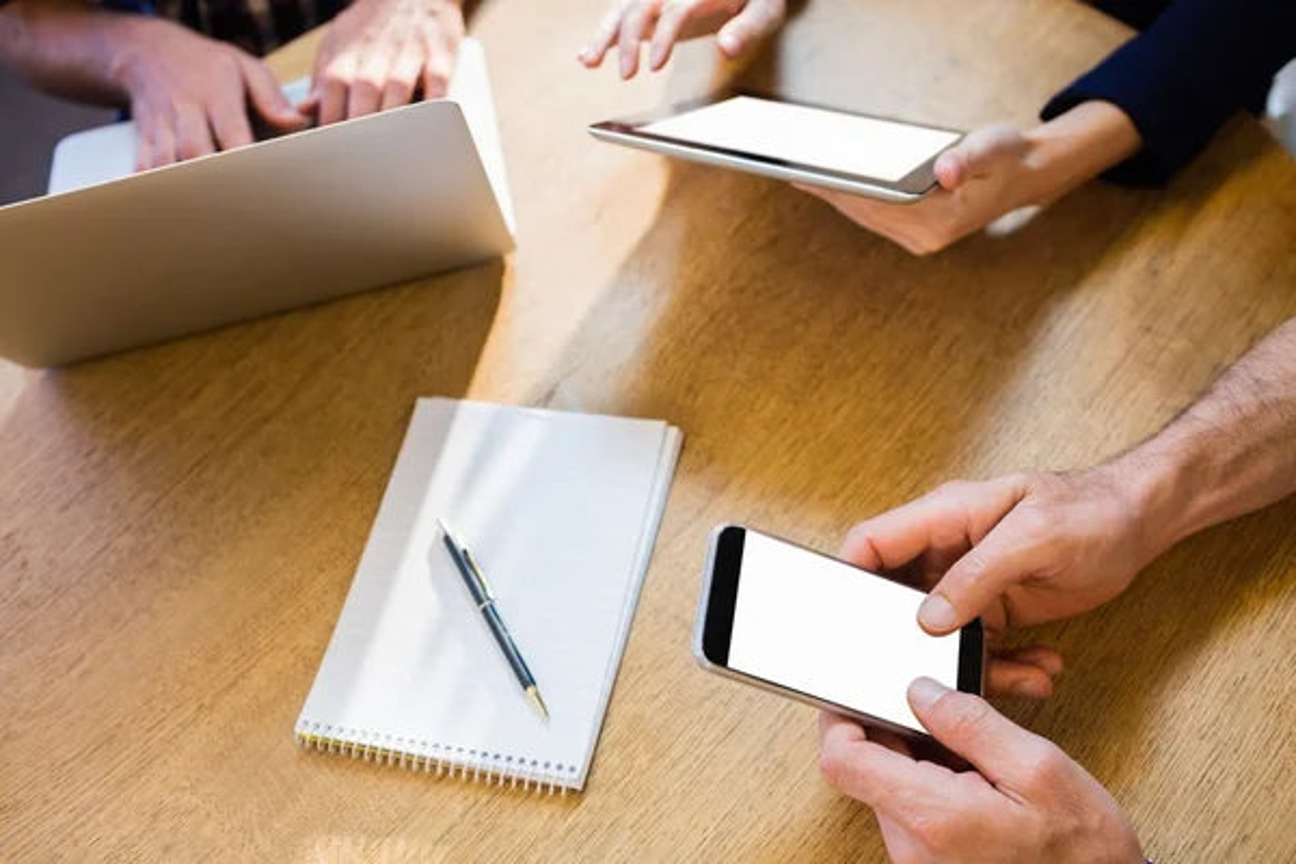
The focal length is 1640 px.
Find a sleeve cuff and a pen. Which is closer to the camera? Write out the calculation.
Sleeve cuff: at (1143, 117), depth ≈ 101.0 cm
Pen: at (491, 612), depth ≈ 90.6 cm
Compare the depths: 90.6 < 101.0
Closer: pen
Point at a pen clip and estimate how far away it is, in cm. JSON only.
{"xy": [467, 560], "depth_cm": 92.4}
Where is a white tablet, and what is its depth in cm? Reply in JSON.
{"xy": [793, 145], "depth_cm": 96.8}
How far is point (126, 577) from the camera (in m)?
0.949
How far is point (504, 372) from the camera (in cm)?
100.2
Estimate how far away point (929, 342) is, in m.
0.991
